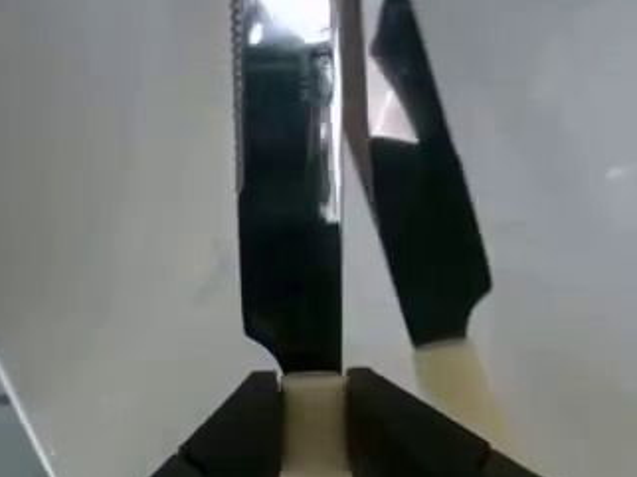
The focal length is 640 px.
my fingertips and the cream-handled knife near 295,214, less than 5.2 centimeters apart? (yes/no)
Yes
